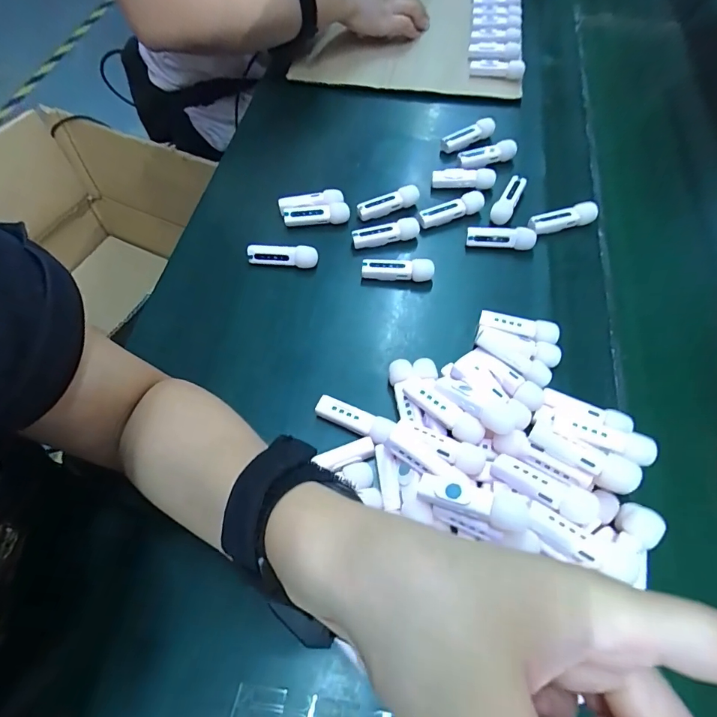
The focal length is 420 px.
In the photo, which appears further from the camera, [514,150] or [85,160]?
[85,160]

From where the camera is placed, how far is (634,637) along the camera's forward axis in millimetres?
104

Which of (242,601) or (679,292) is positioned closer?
(242,601)

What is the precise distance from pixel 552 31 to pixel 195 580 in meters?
0.77

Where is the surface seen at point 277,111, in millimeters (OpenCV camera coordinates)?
(-110, -338, 576)

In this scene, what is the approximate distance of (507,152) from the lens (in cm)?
45.3

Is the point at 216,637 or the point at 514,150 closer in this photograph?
the point at 216,637

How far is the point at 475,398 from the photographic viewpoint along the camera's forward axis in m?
0.29

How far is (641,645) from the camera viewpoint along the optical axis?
10.4 centimetres

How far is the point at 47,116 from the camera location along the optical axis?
65.1 centimetres

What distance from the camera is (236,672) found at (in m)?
0.25

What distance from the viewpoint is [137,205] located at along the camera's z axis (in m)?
0.75

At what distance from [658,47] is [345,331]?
0.74 m

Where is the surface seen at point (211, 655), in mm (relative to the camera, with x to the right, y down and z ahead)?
(-88, 179, 254)

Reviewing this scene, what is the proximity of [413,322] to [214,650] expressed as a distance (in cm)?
27.4

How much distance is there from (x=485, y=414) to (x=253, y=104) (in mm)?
542

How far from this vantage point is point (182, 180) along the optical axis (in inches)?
25.34

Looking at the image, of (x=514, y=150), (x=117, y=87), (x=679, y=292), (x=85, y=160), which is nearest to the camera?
(x=514, y=150)

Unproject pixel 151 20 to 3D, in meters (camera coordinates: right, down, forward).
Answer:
(-0.217, -0.355, 0.443)

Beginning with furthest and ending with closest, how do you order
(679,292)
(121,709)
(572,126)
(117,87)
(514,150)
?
1. (679,292)
2. (117,87)
3. (572,126)
4. (514,150)
5. (121,709)

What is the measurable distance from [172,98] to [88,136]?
142 mm

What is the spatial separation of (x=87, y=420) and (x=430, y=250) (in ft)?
1.04

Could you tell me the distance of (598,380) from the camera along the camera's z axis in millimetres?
357
